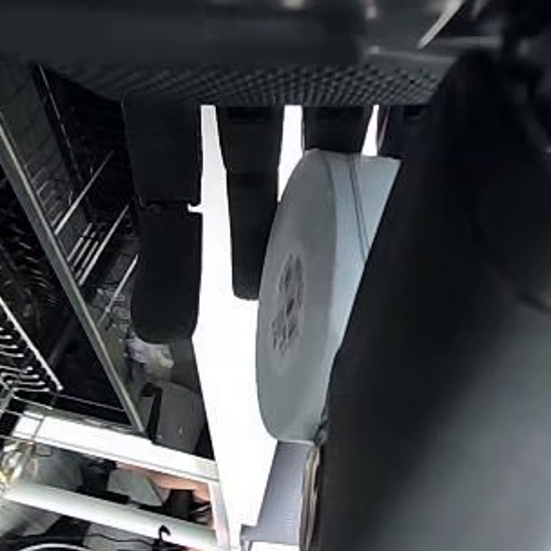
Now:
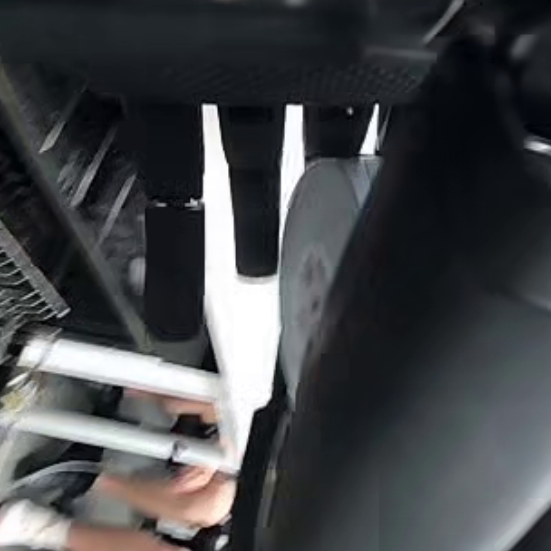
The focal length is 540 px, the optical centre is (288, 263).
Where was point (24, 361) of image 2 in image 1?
[16, 432]
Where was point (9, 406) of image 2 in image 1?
out of view
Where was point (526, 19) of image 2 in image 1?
on the gripper
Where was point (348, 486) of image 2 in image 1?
on the gripper
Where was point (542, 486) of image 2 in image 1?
on the gripper
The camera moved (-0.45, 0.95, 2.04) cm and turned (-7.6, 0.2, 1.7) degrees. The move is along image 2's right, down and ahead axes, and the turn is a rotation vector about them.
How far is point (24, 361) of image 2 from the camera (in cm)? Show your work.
Same point in image 1: (16, 432)
Lens distortion: small
With the camera's turn undone = (16, 432) rotated by (7.6, -0.2, -1.7) degrees = (26, 364)
Shift in y = 364 - 361 = 3 px, too small to triangulate
Depth ≈ 62.6 cm
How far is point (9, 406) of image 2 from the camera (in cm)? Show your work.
Same point in image 1: out of view, so can't triangulate
Depth ≈ 60.7 cm
